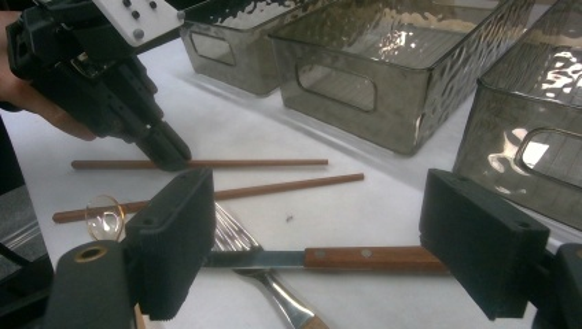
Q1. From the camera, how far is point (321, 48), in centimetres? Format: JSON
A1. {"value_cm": 23.5}

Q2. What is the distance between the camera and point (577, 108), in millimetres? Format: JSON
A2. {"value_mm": 142}

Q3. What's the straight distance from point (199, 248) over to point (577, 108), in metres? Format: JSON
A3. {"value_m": 0.180}

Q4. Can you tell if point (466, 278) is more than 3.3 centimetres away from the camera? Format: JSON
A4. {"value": true}

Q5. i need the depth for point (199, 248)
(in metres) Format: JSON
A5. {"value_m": 0.083}

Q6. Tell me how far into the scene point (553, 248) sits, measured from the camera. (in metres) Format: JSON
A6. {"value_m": 0.170}

